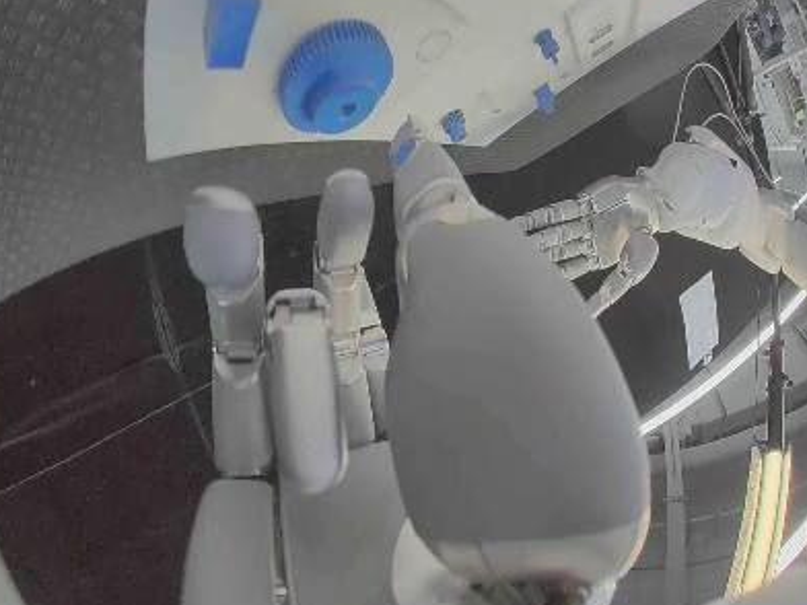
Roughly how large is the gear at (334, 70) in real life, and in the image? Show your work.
Actual size ~ 4.8 cm
Endpoints: (334, 21), (334, 134)
Size in pixels = 134 - 21 = 113 px
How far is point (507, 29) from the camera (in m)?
0.156
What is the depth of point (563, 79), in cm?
27.1
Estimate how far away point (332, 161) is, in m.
0.222
